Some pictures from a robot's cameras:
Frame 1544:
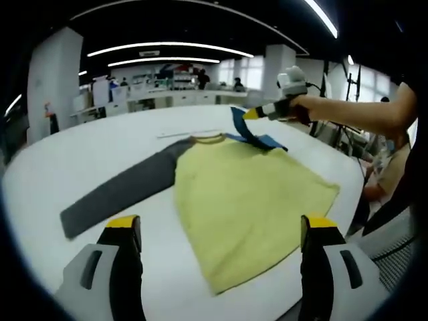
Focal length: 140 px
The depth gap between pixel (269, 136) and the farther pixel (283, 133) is 10.0cm.
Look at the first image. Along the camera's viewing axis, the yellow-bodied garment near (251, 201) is 25.1cm out.
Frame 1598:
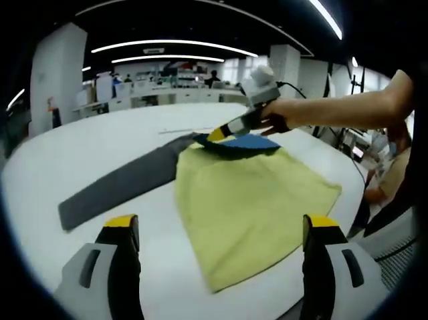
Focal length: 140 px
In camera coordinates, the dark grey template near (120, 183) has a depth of 23.7cm.
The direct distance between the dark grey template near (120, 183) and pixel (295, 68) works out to 518.5cm.
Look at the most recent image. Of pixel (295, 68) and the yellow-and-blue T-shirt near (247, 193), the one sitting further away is pixel (295, 68).
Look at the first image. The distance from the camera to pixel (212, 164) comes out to 34.2cm.
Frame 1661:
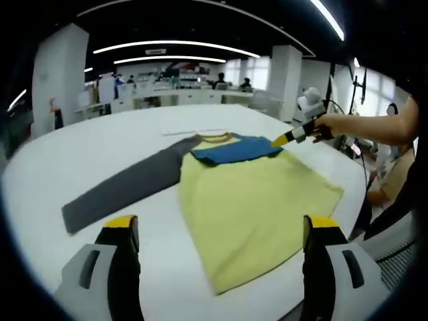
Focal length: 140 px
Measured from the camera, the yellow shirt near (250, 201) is 25.0cm away.
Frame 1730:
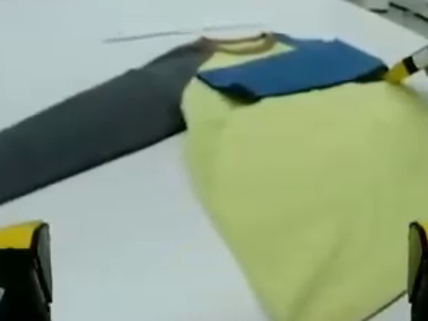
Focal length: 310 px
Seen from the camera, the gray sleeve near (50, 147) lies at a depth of 27.1cm.
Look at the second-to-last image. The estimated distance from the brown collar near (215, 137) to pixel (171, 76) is 639.7cm.
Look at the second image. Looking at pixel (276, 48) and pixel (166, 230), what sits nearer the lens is pixel (166, 230).
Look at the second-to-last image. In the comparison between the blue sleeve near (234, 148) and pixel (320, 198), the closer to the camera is pixel (320, 198).
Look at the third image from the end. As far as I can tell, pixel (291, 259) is 14.2cm from the camera.
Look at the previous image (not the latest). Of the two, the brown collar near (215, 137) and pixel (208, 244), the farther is the brown collar near (215, 137).
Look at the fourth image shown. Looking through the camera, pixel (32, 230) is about 9.6cm away.
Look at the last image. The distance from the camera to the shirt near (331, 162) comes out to 27.9cm.
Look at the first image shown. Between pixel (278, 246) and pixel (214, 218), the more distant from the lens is pixel (214, 218).
